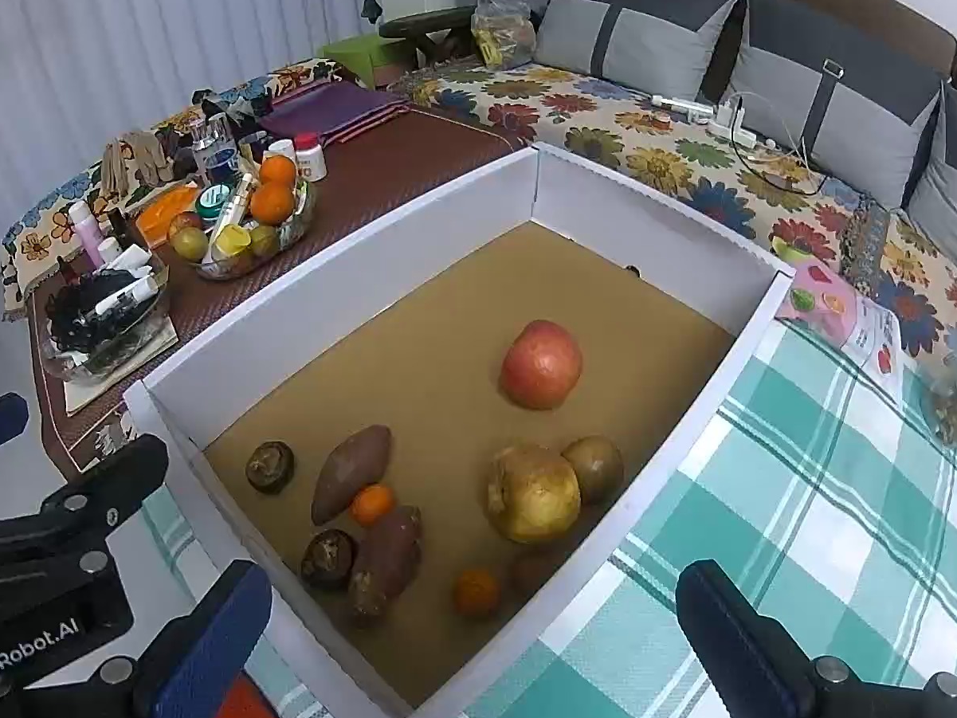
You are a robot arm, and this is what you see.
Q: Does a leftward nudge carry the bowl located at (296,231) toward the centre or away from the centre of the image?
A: Away from the centre.
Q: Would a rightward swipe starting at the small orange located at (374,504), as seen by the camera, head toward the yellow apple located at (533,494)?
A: Yes.
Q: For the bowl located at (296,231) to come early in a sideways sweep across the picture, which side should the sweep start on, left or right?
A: Left.
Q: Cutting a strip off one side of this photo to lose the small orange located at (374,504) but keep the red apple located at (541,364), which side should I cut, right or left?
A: Left.
